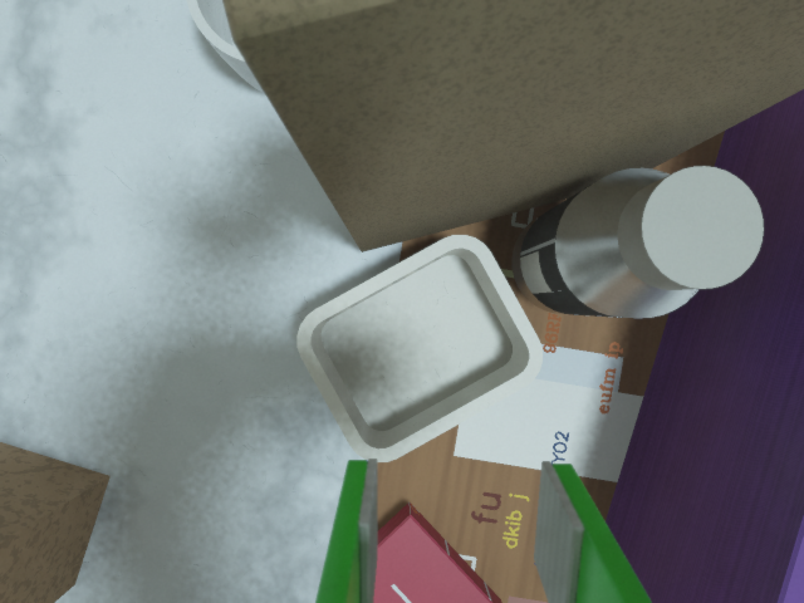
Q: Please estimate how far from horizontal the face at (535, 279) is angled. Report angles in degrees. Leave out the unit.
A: 90
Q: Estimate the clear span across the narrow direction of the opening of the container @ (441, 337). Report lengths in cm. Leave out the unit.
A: 5
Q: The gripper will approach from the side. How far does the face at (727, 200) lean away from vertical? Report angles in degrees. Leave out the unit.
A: 90
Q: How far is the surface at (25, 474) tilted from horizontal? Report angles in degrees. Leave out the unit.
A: 90
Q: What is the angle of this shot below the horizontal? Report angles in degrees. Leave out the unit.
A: 89
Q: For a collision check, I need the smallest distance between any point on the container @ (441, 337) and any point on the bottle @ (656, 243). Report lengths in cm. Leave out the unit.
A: 1
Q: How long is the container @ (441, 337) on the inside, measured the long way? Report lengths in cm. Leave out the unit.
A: 7
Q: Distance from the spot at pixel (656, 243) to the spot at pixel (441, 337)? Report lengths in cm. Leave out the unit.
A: 11
